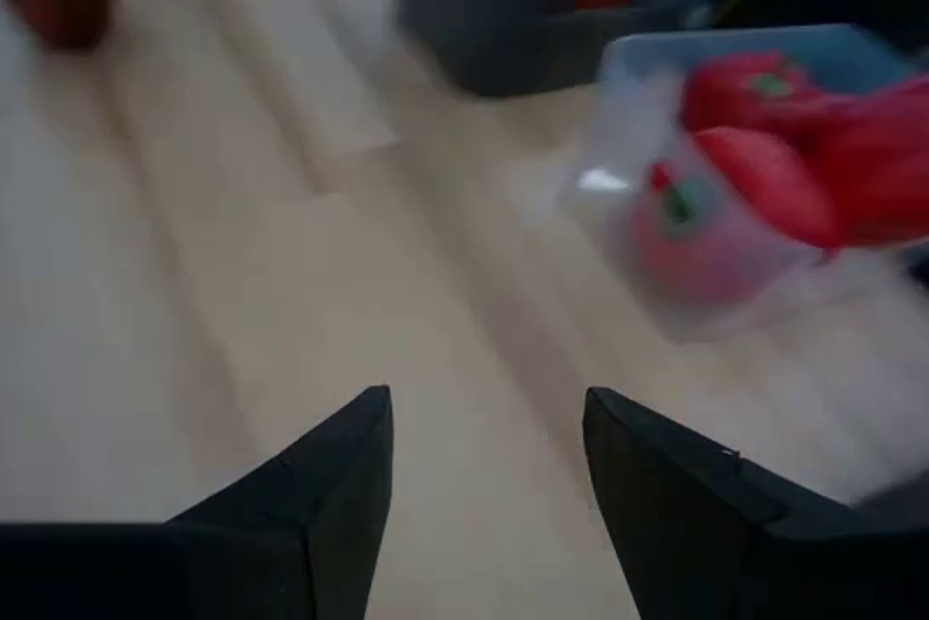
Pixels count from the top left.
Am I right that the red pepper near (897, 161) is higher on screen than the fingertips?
Yes.
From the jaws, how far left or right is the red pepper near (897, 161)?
Maybe 18.6 cm right.
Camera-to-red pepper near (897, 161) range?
24.0 cm from the camera.
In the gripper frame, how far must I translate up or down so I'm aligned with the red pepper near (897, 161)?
3.3 cm up.
